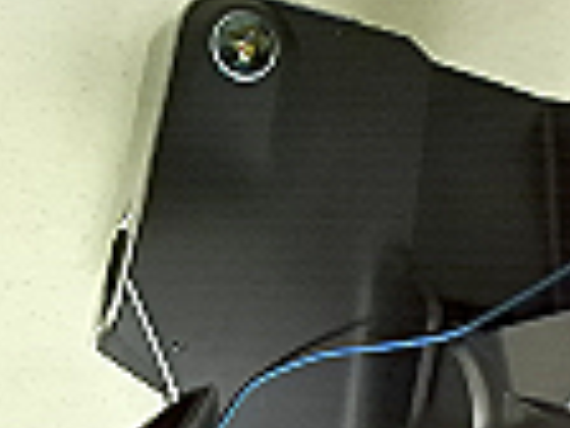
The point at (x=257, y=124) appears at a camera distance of 38 centimetres.
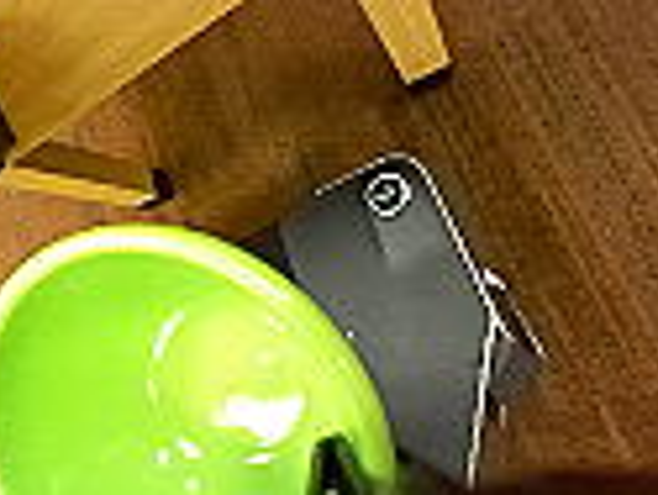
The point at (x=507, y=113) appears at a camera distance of 83 centimetres.
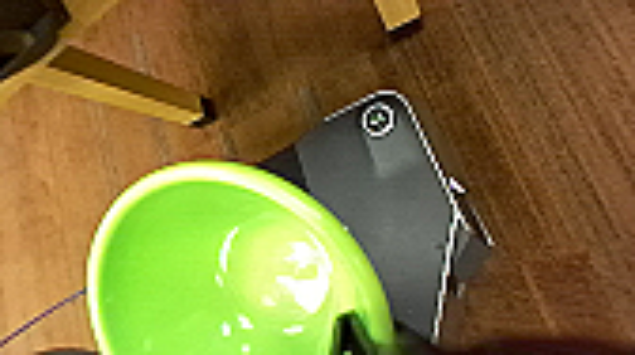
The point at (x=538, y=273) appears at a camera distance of 70 centimetres.
